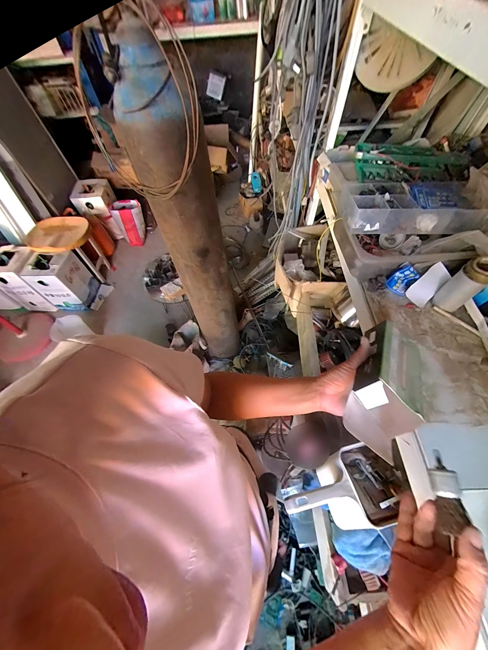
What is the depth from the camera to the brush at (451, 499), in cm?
25.9
